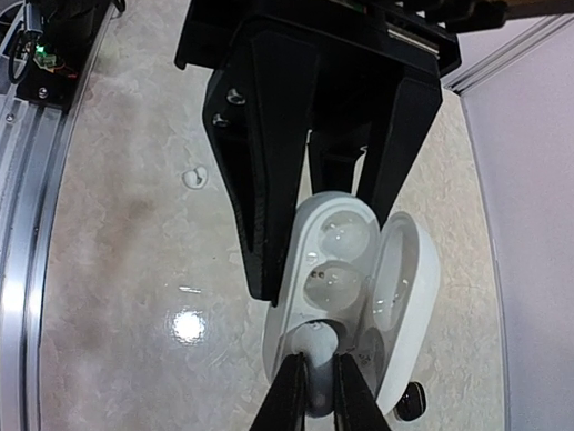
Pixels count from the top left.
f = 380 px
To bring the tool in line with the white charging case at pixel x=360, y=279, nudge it right.
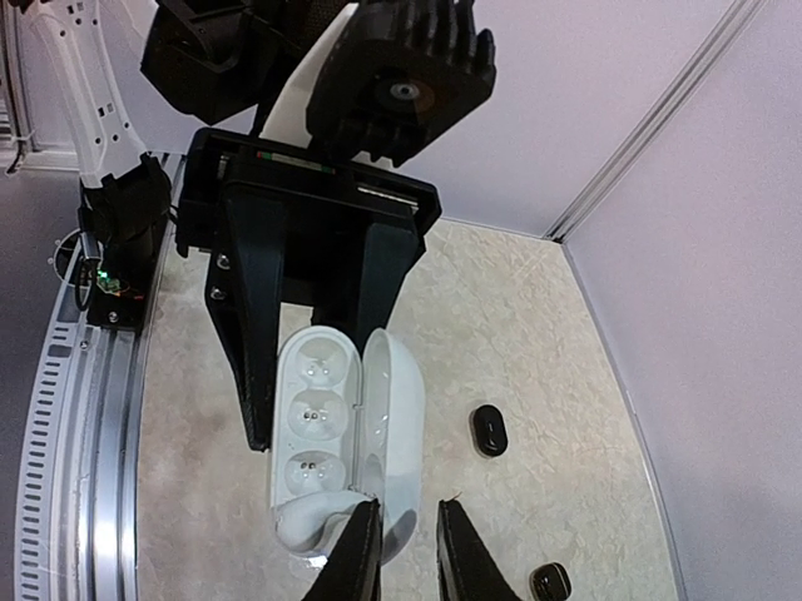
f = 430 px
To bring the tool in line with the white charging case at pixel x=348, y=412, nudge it left.
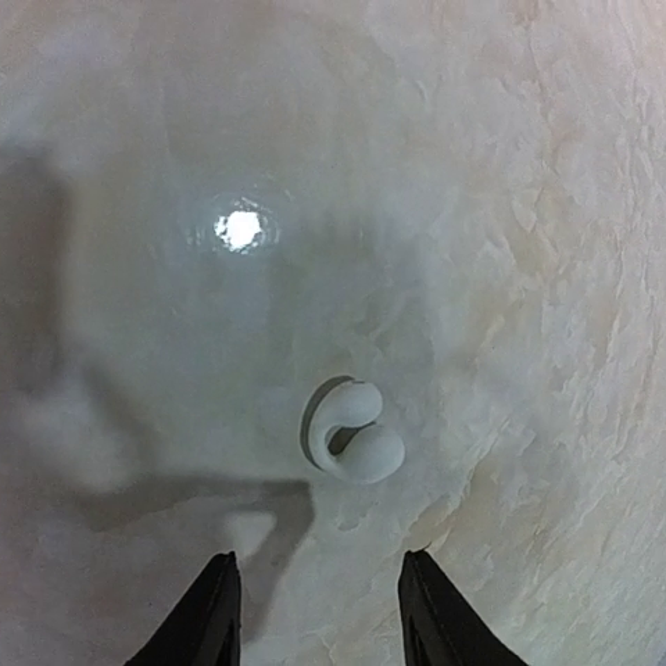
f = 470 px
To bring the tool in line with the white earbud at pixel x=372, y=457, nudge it right.
